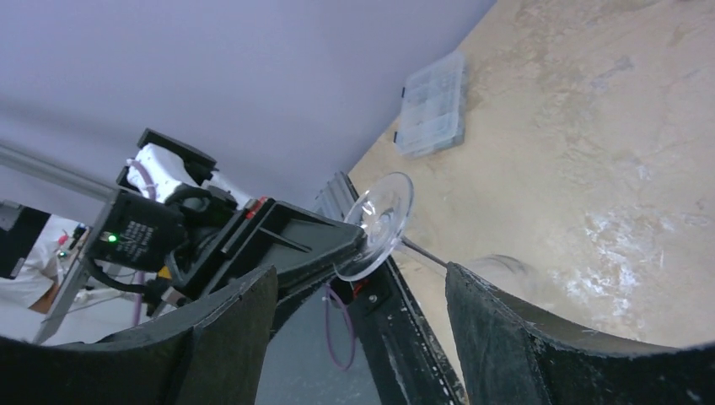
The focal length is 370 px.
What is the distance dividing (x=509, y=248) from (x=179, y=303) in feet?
1.42

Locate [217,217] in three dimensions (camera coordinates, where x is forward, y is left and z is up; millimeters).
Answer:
(360, 144, -10)

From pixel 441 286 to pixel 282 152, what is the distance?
0.48m

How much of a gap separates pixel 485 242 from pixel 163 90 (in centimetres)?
63.9

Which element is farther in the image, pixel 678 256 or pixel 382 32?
pixel 382 32

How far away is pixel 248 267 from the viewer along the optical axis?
0.799 feet

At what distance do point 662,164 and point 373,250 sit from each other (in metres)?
0.41

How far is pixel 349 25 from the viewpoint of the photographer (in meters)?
0.72

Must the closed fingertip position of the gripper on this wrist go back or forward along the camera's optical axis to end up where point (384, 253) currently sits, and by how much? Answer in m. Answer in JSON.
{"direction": "forward", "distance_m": 0.049}

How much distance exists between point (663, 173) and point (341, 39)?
581 mm

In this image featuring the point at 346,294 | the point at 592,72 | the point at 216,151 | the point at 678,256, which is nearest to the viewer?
the point at 678,256

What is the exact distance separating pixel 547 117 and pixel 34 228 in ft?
4.31

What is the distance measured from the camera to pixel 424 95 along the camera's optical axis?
0.74 metres

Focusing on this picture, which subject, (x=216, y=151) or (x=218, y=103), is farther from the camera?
(x=216, y=151)

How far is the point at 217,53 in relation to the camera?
0.68 metres

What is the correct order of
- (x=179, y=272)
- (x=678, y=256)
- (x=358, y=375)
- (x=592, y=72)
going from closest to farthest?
1. (x=179, y=272)
2. (x=678, y=256)
3. (x=592, y=72)
4. (x=358, y=375)

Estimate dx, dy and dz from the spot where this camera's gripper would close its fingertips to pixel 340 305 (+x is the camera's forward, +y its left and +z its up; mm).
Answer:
(570, 46, -165)

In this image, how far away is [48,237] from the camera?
1426 mm

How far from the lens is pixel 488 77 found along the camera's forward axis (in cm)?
68.6

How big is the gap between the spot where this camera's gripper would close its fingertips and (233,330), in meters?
0.06

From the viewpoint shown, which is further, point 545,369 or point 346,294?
point 346,294

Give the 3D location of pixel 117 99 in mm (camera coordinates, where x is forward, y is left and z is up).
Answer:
(671, 457, 201)

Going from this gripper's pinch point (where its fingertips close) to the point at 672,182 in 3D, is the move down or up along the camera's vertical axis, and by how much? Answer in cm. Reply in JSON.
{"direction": "up", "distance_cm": 5.4}

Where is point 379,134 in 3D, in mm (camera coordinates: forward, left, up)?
(886, -37, 176)

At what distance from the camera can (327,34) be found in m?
0.71

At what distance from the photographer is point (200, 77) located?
691 mm

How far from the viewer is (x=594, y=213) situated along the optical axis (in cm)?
45.4
